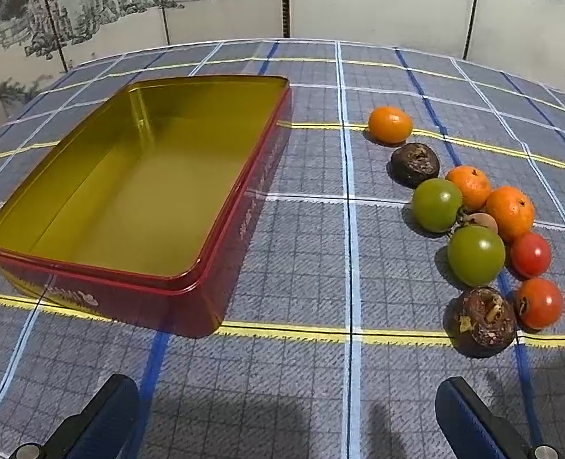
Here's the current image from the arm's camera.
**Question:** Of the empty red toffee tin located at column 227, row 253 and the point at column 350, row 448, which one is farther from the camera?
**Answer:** the empty red toffee tin located at column 227, row 253

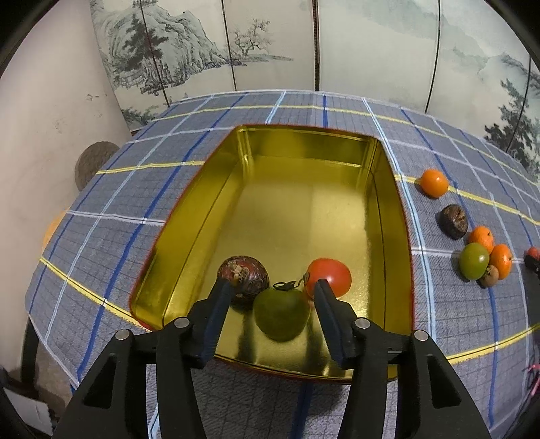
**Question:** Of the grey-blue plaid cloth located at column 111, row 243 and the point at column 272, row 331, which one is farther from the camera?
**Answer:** the grey-blue plaid cloth located at column 111, row 243

